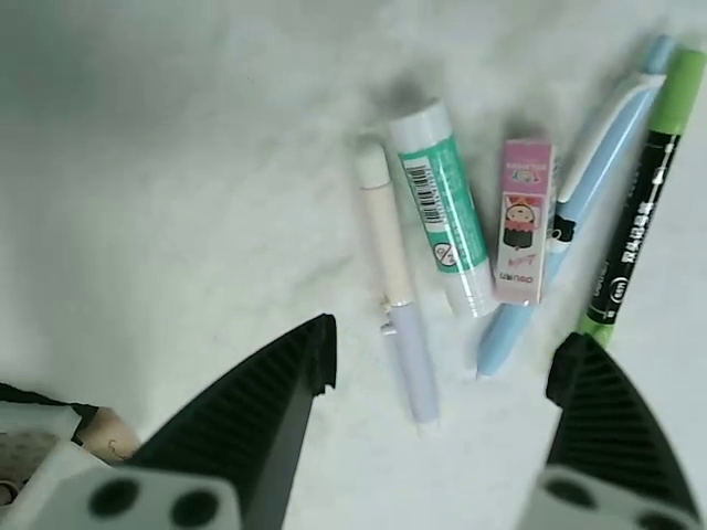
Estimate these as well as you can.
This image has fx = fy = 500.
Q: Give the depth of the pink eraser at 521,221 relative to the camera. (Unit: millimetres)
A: 169 mm
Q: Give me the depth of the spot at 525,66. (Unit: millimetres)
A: 169 mm
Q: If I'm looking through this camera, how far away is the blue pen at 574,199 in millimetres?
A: 176 mm
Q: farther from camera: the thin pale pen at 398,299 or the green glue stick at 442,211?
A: the thin pale pen
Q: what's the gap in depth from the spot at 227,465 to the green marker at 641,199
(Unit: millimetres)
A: 93 mm
